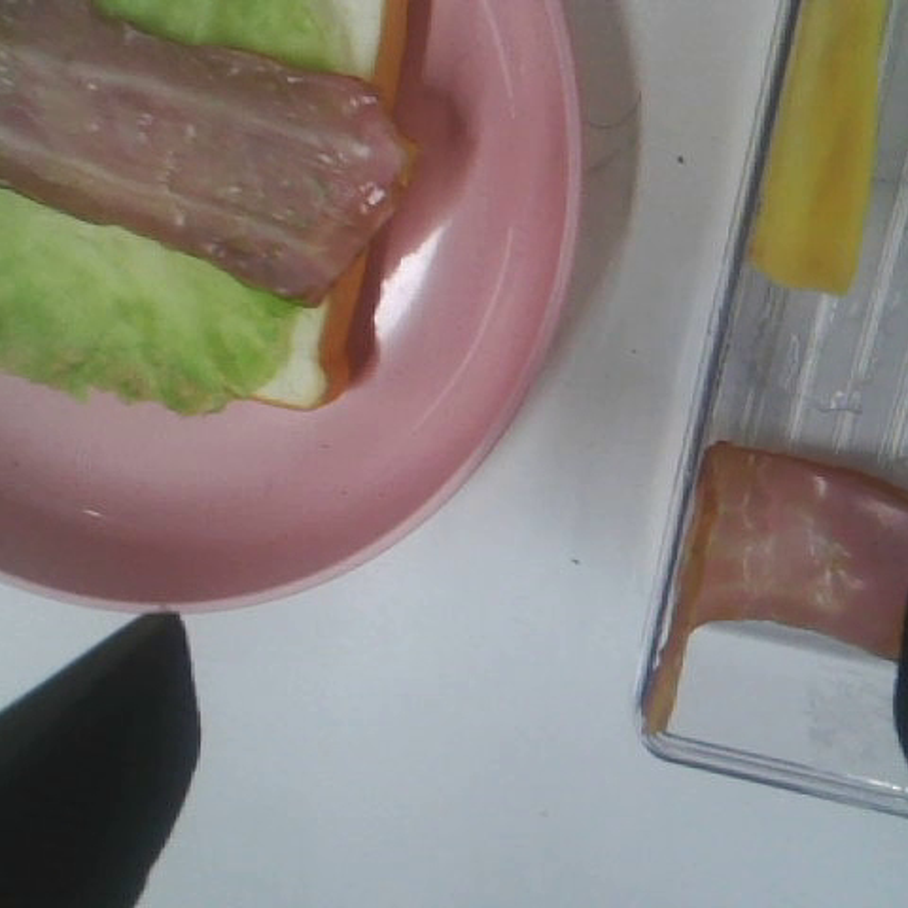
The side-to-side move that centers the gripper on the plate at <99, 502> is 10.5 cm left.
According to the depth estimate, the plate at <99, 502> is 23.7 cm from the camera.
